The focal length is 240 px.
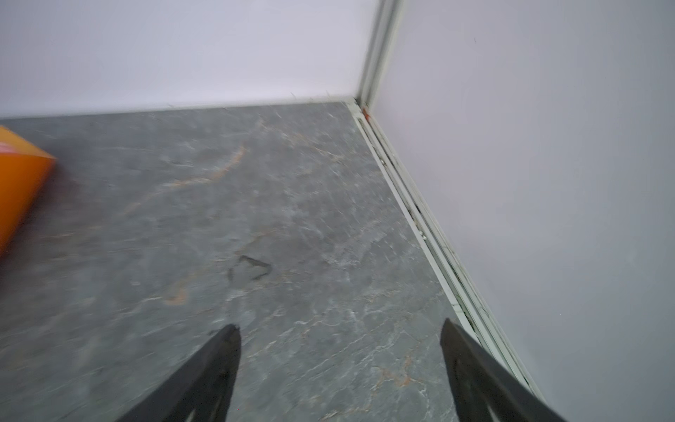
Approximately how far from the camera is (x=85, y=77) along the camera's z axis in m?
0.347

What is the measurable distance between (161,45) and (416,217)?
46.4cm

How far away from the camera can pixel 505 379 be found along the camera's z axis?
0.207ft

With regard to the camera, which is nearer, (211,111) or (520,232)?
(520,232)

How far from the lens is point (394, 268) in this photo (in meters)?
0.318

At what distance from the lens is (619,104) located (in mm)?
205

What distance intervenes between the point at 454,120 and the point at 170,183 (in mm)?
414

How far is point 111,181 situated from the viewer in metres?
0.309

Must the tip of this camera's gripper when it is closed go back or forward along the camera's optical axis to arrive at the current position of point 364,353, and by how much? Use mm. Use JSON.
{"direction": "forward", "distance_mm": 164}

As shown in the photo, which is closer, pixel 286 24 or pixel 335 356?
pixel 335 356

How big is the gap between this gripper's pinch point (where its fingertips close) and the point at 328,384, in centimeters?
18.7

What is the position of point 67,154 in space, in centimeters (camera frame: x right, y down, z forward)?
(-36.8, -6.2, 31.7)

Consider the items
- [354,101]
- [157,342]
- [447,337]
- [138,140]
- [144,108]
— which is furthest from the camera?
[354,101]

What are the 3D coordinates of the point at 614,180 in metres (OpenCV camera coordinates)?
(0.249, -0.019, 0.216)

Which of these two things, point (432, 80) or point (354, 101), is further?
point (354, 101)

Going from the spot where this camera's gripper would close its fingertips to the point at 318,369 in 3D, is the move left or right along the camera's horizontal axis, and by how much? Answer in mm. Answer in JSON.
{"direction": "left", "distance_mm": 23}

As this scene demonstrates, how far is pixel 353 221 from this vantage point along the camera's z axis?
0.346 metres

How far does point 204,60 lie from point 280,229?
0.977 ft

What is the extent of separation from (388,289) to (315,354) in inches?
4.39

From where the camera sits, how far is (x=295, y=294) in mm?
277

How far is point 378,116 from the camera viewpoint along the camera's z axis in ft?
1.720

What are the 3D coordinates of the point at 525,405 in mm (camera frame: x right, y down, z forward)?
(43, 45, 56)

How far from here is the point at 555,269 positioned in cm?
26.8

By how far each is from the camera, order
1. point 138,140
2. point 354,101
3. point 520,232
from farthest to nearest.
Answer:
point 354,101
point 138,140
point 520,232

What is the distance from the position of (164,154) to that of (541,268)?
0.520 meters

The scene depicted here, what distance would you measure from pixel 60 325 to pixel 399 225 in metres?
0.385

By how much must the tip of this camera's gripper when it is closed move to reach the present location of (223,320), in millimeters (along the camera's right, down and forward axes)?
(-123, 65, 155)
